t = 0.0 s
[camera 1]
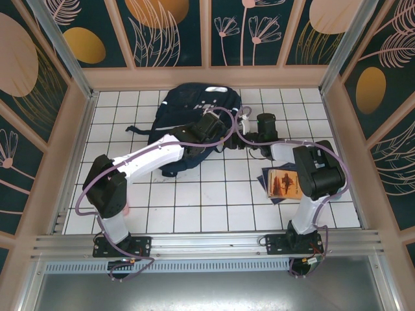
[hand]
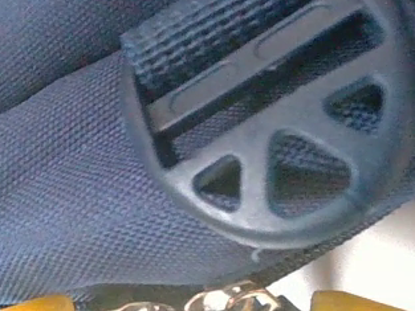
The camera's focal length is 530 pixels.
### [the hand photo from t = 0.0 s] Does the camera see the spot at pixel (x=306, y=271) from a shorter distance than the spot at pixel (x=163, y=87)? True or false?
false

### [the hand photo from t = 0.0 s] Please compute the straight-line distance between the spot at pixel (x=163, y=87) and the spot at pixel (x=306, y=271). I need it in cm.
13.6

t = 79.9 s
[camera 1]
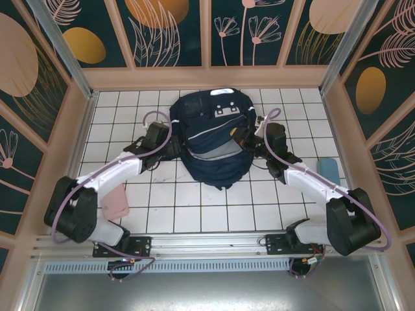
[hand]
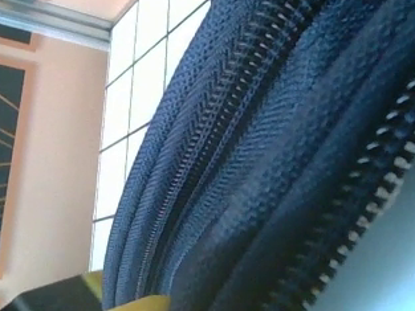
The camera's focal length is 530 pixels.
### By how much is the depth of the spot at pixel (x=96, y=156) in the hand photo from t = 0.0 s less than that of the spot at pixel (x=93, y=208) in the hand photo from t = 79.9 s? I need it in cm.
66.4

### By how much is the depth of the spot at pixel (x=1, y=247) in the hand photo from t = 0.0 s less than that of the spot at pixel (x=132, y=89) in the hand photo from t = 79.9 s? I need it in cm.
59.9

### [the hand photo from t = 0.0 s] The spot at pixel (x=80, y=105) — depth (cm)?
7.9

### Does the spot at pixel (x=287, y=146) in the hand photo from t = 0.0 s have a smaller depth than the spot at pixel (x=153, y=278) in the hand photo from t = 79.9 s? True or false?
true

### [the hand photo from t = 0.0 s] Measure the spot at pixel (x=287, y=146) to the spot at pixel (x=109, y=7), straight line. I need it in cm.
3.4

